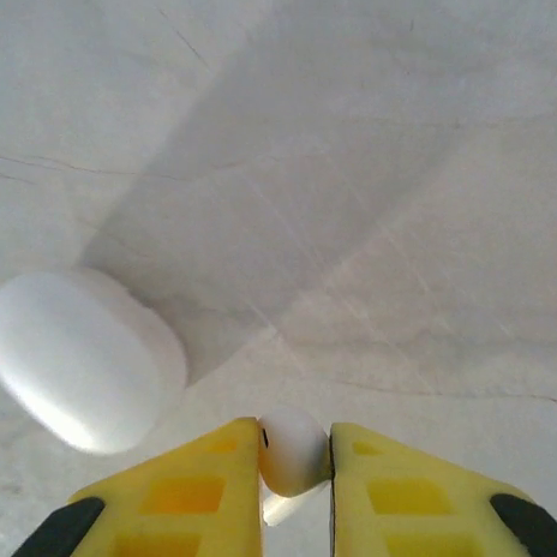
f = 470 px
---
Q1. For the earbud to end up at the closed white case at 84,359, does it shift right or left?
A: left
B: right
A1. A

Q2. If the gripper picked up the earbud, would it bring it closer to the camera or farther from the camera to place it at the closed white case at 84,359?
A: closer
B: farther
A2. B

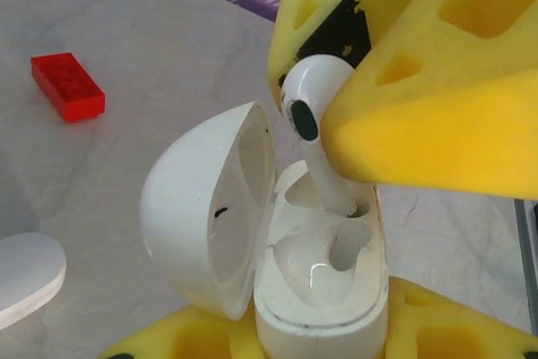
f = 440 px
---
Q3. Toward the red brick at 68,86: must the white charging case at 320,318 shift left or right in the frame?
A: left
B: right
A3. A

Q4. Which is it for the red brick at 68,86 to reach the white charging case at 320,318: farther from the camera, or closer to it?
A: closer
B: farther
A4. A

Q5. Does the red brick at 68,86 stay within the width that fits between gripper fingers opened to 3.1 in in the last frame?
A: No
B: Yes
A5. B

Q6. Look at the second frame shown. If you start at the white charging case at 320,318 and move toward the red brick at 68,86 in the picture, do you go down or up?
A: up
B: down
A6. A

